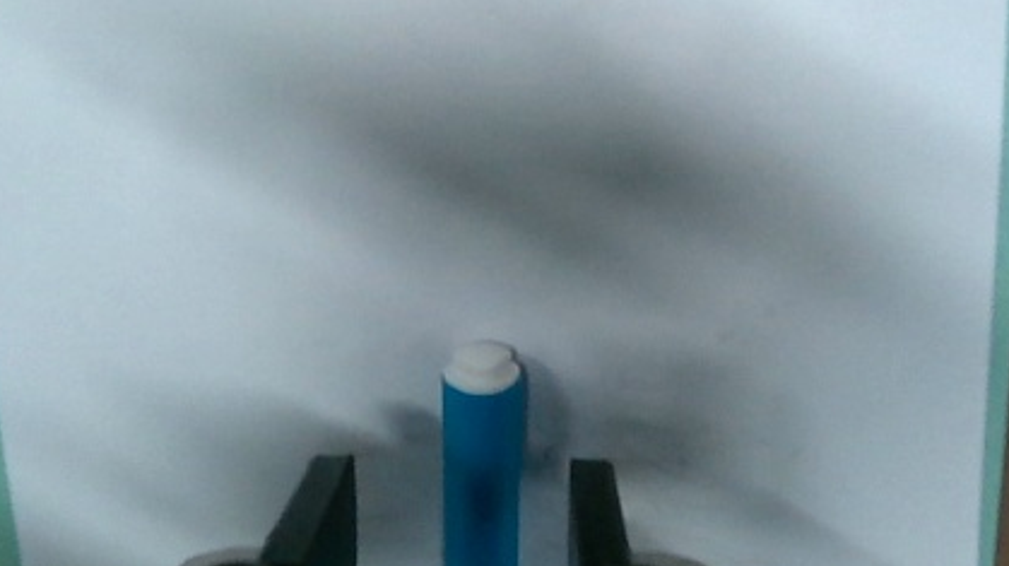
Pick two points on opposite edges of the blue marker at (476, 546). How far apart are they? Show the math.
Physical size ≈ 1.5 cm
Edges: (444, 546), (518, 546)
Size in the image = 518 − 444 = 74 px
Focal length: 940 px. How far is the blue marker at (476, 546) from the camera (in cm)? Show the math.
Depth = focal length × physical size / size in the image = 940 × 1.5 / 74 = 19.1 cm
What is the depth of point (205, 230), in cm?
19.3
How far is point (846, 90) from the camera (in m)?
0.179
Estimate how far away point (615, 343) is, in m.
0.191
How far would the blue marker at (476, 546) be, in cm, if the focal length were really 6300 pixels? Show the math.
Depth = focal length × physical size / size in the image = 6300 × 1.5 / 74 = 127.7 cm
